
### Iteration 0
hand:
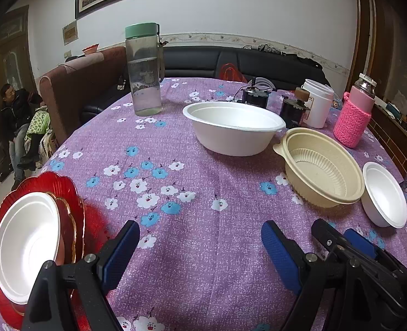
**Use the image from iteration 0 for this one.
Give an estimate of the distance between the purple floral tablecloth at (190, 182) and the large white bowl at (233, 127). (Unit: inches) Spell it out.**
Three inches.

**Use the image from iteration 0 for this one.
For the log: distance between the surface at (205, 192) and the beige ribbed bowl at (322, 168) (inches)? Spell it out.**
Eight inches.


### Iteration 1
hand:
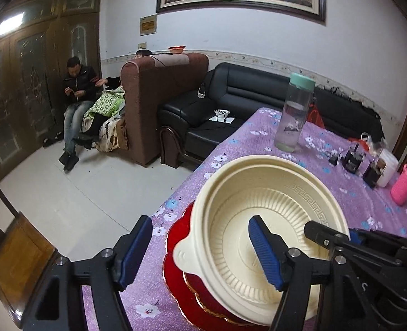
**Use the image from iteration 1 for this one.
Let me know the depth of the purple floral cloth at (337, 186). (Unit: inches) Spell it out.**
Thirteen inches.

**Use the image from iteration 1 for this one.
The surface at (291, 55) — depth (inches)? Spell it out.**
Forty-nine inches.

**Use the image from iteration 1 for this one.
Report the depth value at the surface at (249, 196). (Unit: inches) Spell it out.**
Six inches.

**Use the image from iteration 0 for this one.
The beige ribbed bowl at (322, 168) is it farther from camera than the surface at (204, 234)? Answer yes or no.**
Yes.

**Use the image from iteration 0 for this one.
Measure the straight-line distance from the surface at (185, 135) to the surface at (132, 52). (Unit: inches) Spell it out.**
Eight inches.

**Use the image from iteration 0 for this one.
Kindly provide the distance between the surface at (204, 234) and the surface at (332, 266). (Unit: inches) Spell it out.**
Five inches.

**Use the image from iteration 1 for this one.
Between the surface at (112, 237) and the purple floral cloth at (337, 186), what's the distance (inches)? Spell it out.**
Forty-seven inches.

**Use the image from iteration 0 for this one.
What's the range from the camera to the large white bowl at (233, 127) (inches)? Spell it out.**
Seven inches.

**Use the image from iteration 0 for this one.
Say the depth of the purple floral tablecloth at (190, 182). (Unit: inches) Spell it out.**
Eight inches.

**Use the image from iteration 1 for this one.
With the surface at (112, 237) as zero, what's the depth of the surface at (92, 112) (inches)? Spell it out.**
Eighteen inches.

